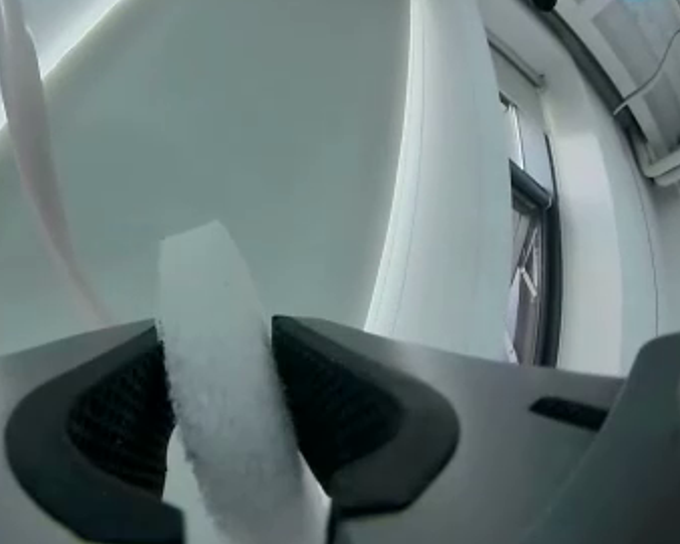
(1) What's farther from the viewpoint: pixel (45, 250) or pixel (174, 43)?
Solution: Pixel (174, 43)
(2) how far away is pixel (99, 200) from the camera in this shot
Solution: 15.0 inches
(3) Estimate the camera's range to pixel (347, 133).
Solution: 25.9 inches
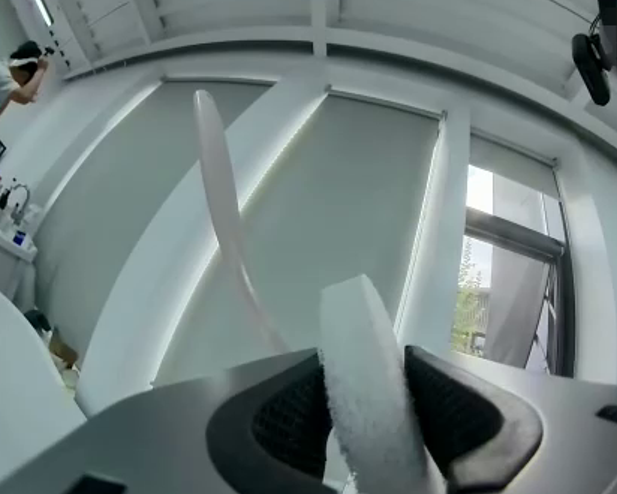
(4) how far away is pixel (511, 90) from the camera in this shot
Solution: 34.2 inches
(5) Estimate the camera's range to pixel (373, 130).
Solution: 46.4 inches
